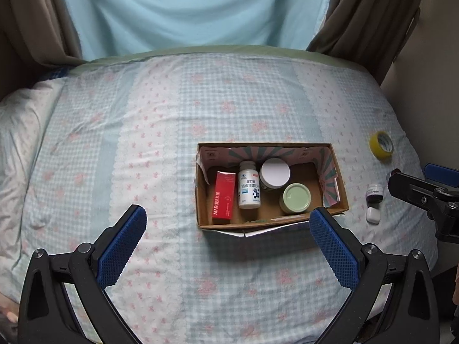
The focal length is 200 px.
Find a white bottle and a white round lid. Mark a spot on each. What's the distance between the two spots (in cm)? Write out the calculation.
White bottle: pixel (248, 187), depth: about 41.0 cm
White round lid: pixel (275, 171), depth: about 42.5 cm
Difference across the image: about 6.9 cm
Depth difference = 42.5 - 41.0 = 1.5 cm
Straight-line distance = sqrt(difference across the image^2 + depth difference^2) = sqrt(6.9^2 + 1.5^2) = 7.1 cm
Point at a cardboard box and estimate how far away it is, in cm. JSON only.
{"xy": [303, 157], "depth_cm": 45.8}
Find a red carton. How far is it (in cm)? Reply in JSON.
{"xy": [226, 180], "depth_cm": 41.9}
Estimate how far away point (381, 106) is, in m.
0.632
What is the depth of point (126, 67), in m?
0.625
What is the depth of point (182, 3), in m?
0.681
